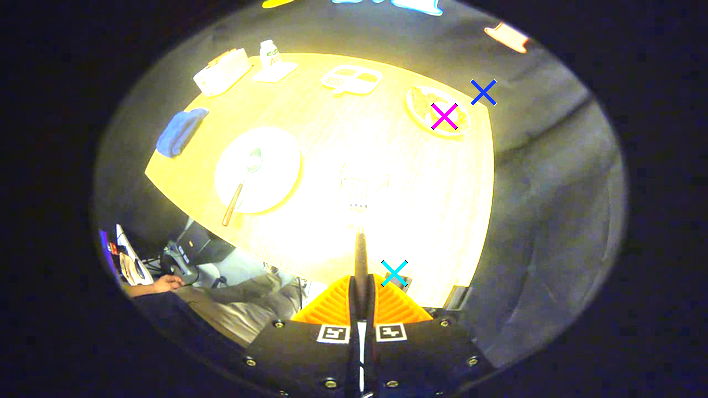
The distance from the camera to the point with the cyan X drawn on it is thirty-two centimetres.
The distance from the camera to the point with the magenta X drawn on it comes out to forty centimetres.
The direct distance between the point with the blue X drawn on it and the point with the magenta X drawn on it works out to thirty-two centimetres.
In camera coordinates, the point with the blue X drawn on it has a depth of forty-two centimetres.
